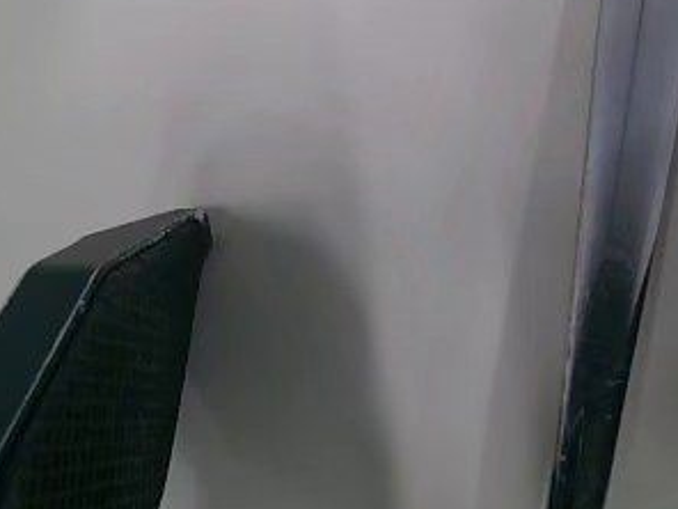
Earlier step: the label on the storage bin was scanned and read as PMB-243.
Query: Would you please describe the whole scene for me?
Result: The view shows a plain, pale grey surface with soft shadows across it. A dark, angular piece with a textured face, likely a gripper finger, comes in from the lower left. A long, narrow, shiny strip that is bluish-grey at the top and dark lower down runs along the right side.
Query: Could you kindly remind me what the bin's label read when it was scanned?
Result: PMB-243
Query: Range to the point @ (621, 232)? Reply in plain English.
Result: About 0.093 m from the camera.
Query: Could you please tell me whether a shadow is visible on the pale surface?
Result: Yes, there is.
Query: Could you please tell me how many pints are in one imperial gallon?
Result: There are eight pints in one imperial gallon.
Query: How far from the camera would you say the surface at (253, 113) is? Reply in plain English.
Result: It's about 0.103 m away.
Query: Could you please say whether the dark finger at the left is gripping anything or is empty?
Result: Empty, as far as can be seen.
